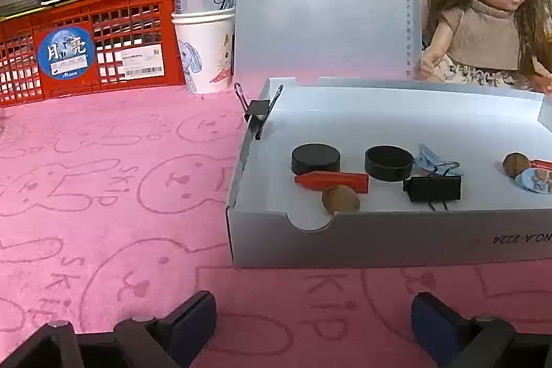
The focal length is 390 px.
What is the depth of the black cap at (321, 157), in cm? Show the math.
Physical size ≈ 3.3 cm
Edges: (291, 160), (340, 156)
Size in pixels = √((340 − 291)² + (160 − 156)²) = 49 px
Depth = focal length × physical size ÷ size in pixels = 390 × 3.3 ÷ 49 = 26.3 cm
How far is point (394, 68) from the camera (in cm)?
43.4
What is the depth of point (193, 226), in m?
0.22
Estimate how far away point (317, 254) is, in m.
0.18
